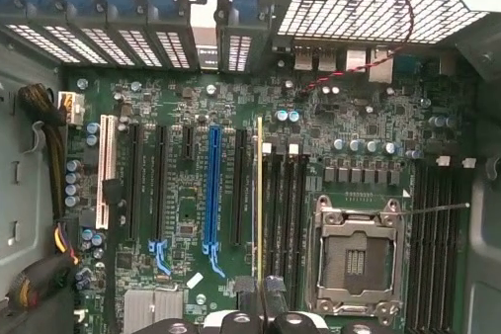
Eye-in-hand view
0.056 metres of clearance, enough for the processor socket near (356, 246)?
no
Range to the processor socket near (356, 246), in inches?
Depth: 12 inches.
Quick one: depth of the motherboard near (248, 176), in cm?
Somewhere near 31 centimetres.
